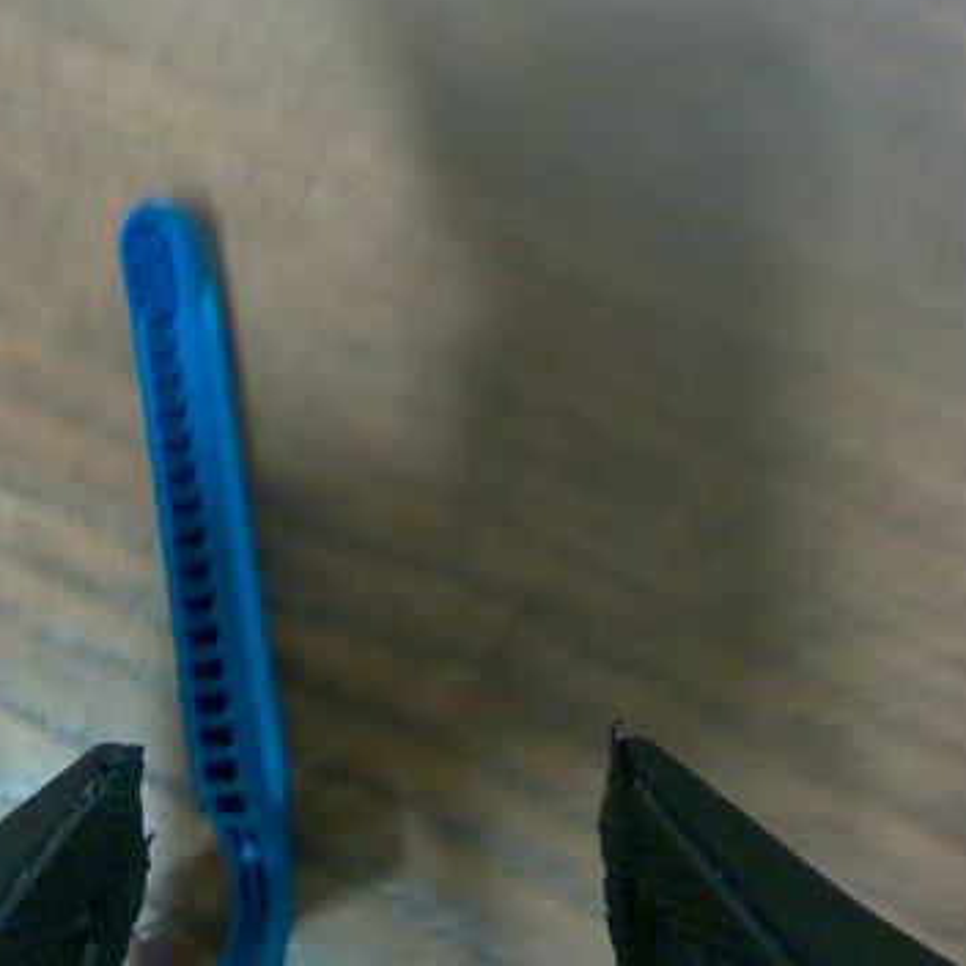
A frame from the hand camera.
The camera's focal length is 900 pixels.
distance, fingertips to the blue ribbed handle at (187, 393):
5.9 centimeters.
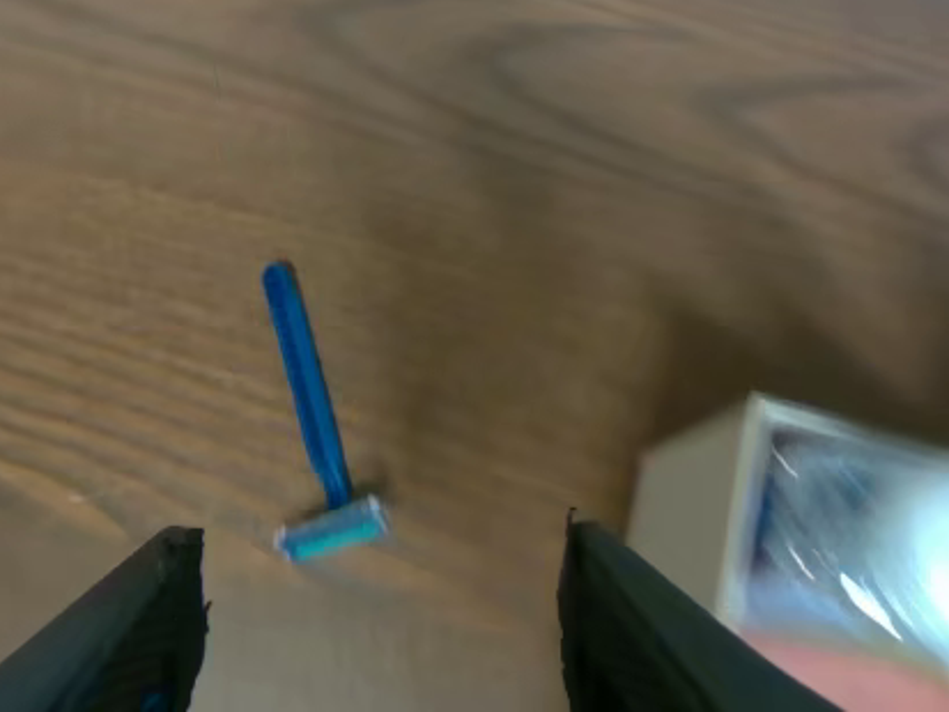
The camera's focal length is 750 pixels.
distance, fingertips to the blue ribbed handle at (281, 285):
22.2 centimeters.
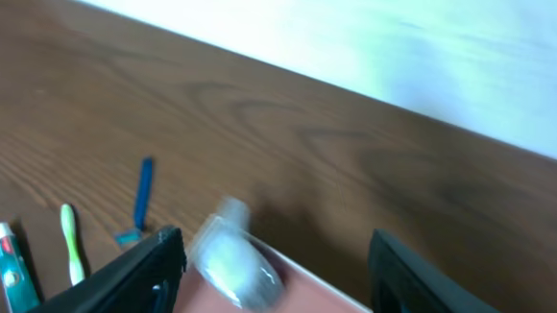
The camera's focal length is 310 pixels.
distance, fingertips to the green-and-white toothbrush:
39.4 centimeters.
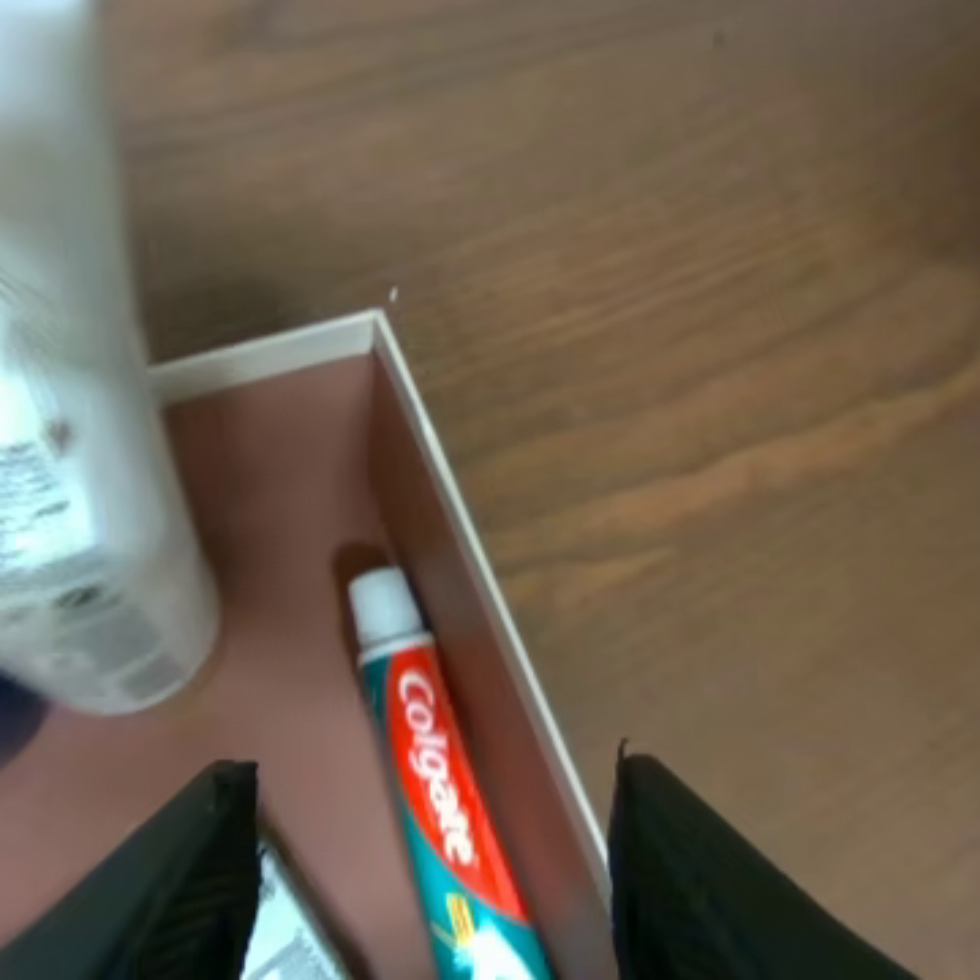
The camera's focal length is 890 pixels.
distance, fingertips to the toothpaste at (477, 924):
13.5 centimeters.
